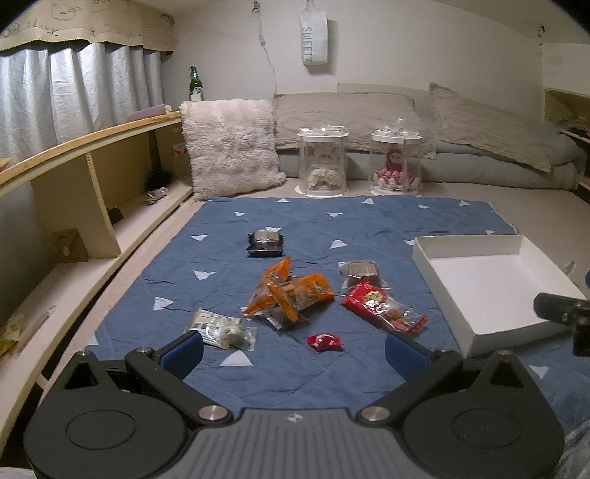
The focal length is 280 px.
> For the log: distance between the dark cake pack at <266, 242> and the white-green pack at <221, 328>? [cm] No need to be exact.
I get 24 cm.
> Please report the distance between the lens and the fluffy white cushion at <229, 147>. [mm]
The fluffy white cushion at <229, 147> sits about 839 mm away.
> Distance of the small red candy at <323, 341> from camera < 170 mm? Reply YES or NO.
NO.
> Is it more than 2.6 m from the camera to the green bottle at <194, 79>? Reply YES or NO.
NO.
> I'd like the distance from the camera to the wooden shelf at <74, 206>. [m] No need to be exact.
It's 0.46 m away.
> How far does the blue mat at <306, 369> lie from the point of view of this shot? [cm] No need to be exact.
Somewhere near 33 cm.
